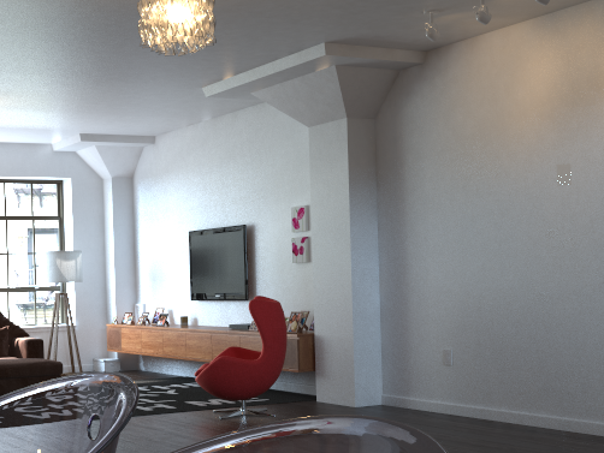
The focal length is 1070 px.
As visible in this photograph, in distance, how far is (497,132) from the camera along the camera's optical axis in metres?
8.40

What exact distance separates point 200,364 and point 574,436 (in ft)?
19.0

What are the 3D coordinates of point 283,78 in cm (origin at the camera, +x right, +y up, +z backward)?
(-17, 129, -947)

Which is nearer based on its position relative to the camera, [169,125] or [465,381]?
[465,381]

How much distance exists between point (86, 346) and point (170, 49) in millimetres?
8328

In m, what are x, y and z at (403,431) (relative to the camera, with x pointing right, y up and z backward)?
(0.09, -0.18, -0.93)

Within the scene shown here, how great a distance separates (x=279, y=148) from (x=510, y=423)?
13.2ft

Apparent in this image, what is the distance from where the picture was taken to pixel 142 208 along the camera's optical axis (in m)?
13.7

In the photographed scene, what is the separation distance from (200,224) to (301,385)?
2.69 metres

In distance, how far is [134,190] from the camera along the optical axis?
13951 mm

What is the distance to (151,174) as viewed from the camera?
1352 cm

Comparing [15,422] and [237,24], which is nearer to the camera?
[15,422]

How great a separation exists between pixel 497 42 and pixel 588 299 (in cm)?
212

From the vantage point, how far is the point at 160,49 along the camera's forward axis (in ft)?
19.8

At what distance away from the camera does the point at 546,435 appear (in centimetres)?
757

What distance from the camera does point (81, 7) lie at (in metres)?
7.08

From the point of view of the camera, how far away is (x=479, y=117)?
28.1 feet

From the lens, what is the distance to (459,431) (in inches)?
307

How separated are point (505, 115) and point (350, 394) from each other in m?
2.79

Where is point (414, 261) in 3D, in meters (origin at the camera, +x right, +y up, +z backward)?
(0.95, -0.30, -9.20)

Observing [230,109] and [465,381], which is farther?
[230,109]

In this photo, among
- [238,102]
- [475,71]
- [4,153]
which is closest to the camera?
[475,71]

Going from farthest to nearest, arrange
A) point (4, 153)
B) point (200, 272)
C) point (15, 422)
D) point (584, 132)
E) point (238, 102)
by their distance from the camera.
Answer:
point (4, 153), point (200, 272), point (238, 102), point (584, 132), point (15, 422)
